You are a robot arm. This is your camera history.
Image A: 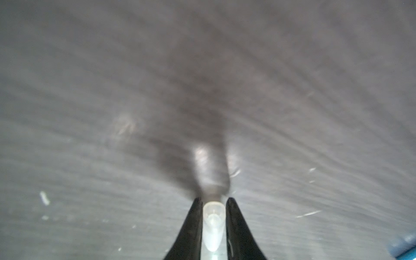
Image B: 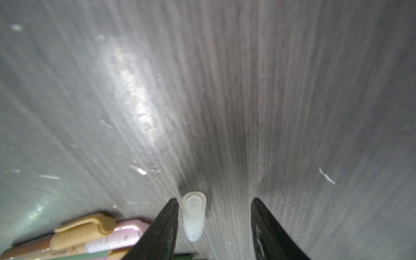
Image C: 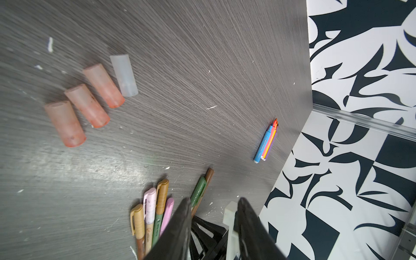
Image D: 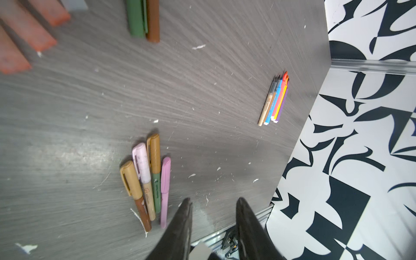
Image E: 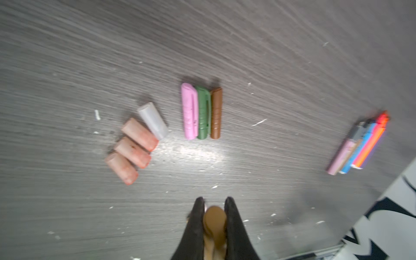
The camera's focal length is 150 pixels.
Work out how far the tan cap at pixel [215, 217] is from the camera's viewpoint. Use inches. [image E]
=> 3 inches
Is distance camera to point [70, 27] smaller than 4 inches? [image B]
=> yes
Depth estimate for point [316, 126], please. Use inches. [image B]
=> 3 inches
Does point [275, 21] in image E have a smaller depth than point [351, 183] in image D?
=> yes
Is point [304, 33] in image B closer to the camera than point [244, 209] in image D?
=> yes
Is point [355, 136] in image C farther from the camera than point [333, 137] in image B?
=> yes
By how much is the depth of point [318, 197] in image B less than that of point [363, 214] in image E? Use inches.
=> 18 inches
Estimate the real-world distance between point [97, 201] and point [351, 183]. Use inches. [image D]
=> 33 inches
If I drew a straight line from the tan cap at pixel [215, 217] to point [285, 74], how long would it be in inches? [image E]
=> 7 inches
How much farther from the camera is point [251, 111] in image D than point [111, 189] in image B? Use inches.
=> 10 inches
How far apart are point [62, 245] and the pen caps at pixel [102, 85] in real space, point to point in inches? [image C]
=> 7 inches
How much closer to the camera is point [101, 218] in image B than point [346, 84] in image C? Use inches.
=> 18 inches
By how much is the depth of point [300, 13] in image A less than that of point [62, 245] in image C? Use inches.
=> 4 inches
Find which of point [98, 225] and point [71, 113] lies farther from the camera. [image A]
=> point [98, 225]
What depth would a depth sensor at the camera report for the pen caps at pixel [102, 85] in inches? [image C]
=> 5 inches
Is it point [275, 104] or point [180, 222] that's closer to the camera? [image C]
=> point [180, 222]
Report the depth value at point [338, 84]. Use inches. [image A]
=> 3 inches
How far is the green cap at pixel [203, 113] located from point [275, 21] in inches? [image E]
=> 5 inches
